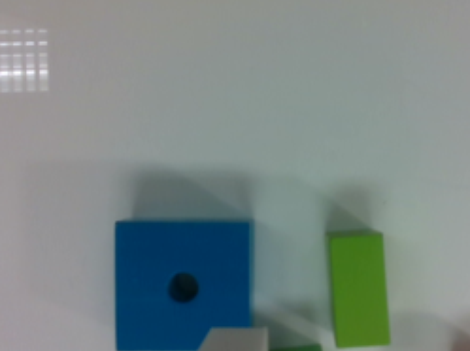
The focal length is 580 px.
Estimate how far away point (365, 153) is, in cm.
32.8
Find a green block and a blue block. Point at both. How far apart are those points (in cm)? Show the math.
Green block: at (361, 304), depth: about 30.5 cm
Blue block: at (161, 253), depth: about 30.2 cm
Offset across the image: about 10.8 cm
Depth offset = 30.5 - 30.2 = 0.3 cm
Total distance = sqrt(offset across the image^2 + depth offset^2) = sqrt(10.8^2 + 0.3^2) = 10.8 cm
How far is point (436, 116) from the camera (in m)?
0.328
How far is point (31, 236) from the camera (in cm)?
33.1
